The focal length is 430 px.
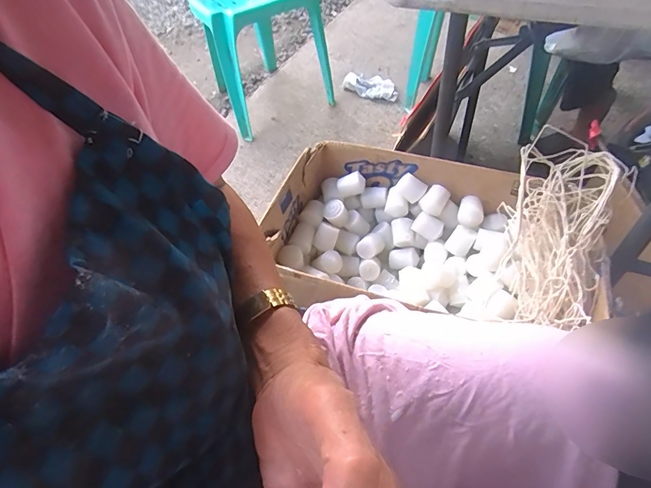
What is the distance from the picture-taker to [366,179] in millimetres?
766

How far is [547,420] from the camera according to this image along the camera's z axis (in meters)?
0.303

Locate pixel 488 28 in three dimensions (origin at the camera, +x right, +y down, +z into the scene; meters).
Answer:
(0.398, -0.530, 1.062)

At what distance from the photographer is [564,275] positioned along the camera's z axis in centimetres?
55.0

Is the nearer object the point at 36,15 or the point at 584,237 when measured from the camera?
the point at 36,15

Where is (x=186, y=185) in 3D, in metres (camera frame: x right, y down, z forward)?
(-0.072, -0.030, 0.217)

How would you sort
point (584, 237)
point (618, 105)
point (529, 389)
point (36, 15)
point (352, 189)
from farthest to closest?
1. point (618, 105)
2. point (352, 189)
3. point (584, 237)
4. point (529, 389)
5. point (36, 15)

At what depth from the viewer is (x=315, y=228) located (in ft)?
2.393

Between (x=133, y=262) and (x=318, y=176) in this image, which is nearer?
(x=133, y=262)

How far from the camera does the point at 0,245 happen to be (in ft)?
0.436

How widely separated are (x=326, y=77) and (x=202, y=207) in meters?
1.646

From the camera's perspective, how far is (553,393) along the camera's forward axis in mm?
304

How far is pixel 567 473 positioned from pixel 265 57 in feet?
6.655

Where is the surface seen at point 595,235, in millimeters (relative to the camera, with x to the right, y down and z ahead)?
(349, -11, 566)

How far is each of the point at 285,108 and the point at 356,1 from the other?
1141mm

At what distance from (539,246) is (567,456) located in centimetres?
35.5

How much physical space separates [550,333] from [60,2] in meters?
0.364

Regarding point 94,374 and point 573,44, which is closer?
point 94,374

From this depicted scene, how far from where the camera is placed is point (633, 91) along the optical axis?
1.603 meters

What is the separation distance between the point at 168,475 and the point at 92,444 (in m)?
0.045

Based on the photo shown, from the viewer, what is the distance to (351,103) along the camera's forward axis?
172.6 centimetres

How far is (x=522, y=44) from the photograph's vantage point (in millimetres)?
850

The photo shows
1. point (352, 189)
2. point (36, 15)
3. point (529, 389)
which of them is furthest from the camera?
point (352, 189)
